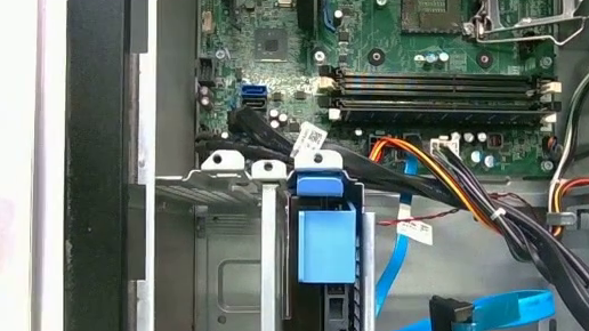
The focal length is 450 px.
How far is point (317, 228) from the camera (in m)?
0.162
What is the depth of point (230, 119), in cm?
26.9
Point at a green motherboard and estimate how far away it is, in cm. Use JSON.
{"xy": [396, 3], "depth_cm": 30.8}
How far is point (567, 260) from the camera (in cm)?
23.4
